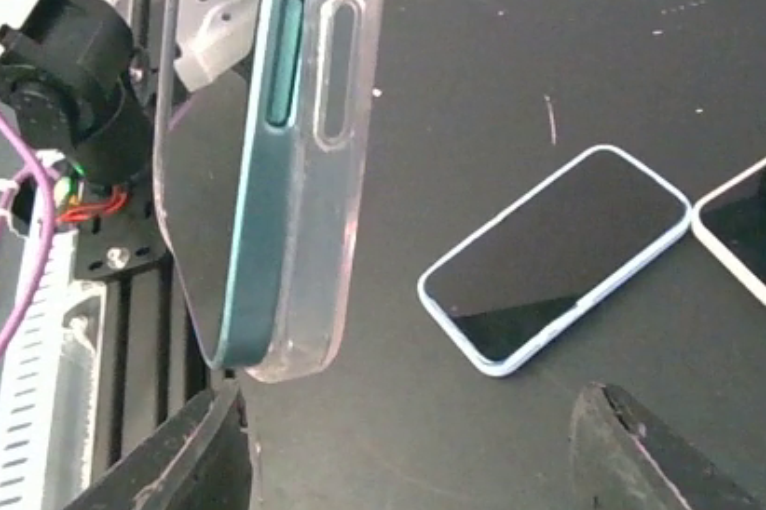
Input: Would a person carrying the case located at (x=291, y=229) over to the white-rimmed phone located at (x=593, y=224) have to move it toward the right or the left side of the photo?
Output: right
Input: Would getting the case located at (x=291, y=229) to the white-rimmed phone involve moving it closer to the camera or farther from the camera?
Output: farther
